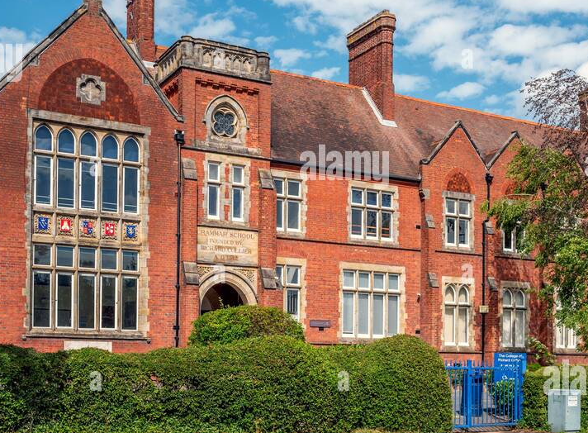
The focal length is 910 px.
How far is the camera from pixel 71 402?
17557 mm

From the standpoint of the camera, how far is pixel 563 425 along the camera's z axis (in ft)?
71.3

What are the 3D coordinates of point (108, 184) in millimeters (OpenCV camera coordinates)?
(-5592, -966, 27736)

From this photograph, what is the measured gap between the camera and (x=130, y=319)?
27543 millimetres

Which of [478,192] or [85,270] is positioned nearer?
[85,270]

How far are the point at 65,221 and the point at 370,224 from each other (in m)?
11.8

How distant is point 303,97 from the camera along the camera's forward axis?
35.5 m

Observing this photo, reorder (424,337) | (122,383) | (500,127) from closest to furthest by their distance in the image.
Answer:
(122,383), (424,337), (500,127)

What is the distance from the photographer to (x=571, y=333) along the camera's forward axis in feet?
127

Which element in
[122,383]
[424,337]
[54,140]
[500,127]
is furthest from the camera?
[500,127]

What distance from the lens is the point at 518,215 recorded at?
3093 centimetres

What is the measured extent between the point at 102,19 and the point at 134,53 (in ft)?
4.50

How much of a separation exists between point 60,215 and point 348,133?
40.6 ft

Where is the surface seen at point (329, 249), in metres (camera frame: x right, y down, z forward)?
(1.27, 1.17, 32.46)

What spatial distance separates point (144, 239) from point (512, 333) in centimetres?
1655

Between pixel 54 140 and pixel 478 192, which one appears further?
pixel 478 192

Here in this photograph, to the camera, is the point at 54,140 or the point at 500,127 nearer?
the point at 54,140

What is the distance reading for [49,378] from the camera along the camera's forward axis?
17.5m

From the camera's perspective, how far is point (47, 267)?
2658cm

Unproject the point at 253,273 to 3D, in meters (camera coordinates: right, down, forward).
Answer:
(-1.30, 1.85, 29.83)

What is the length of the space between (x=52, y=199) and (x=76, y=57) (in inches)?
170

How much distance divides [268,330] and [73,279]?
6.40 m

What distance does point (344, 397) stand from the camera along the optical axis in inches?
761
